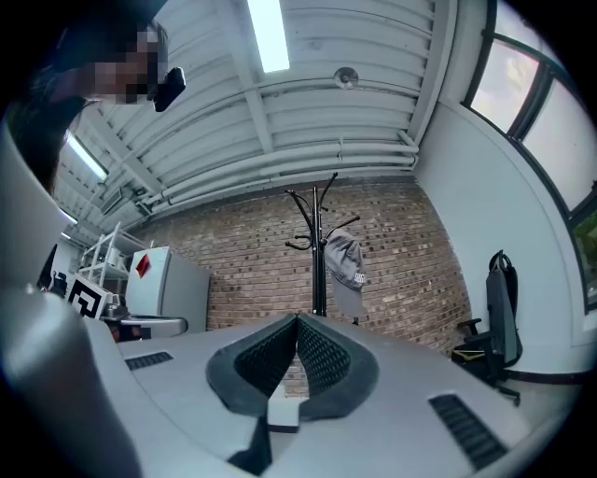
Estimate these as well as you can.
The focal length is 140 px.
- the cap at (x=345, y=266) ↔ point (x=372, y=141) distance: 6.5 ft
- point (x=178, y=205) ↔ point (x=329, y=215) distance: 7.2 ft
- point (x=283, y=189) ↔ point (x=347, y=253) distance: 4.7 ft
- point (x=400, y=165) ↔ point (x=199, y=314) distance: 9.3 ft
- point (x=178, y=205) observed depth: 5.7 ft
